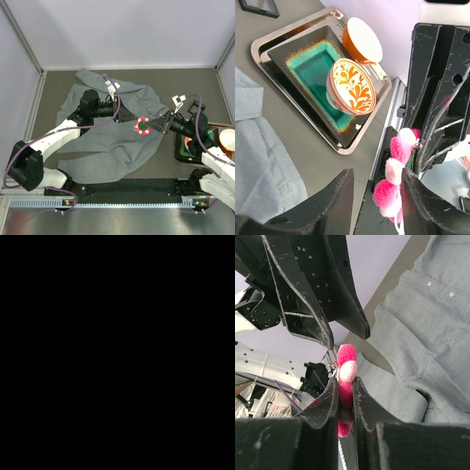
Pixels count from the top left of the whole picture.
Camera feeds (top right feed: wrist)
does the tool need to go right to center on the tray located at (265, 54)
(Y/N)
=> N
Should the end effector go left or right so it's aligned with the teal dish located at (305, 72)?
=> left
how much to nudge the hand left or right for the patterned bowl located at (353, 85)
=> left: 4.9 cm
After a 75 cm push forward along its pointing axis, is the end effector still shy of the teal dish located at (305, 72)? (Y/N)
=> N
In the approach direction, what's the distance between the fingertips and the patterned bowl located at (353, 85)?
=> 34.3 cm
